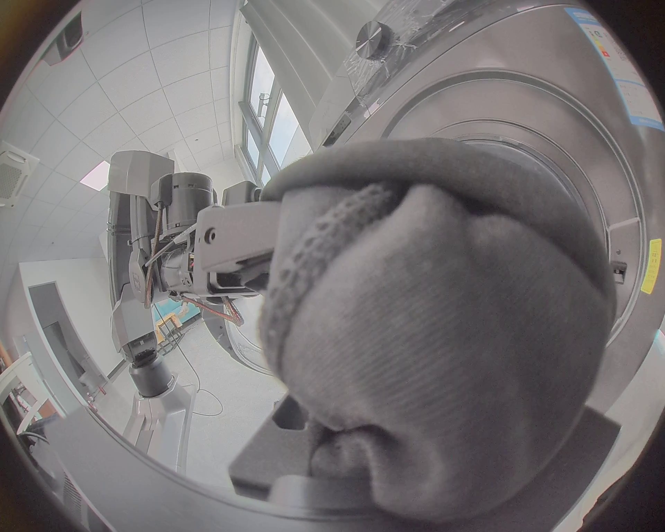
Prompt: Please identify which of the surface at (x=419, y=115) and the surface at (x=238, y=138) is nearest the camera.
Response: The surface at (x=419, y=115).

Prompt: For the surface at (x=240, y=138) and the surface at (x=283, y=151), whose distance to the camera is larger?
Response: The surface at (x=240, y=138).

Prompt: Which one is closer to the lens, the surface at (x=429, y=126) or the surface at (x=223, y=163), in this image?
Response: The surface at (x=429, y=126).

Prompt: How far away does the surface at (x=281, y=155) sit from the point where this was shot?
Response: 2.19 m.

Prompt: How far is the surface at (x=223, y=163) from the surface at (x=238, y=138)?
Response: 0.66 m.

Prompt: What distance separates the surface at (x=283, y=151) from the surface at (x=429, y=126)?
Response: 2.46 m.

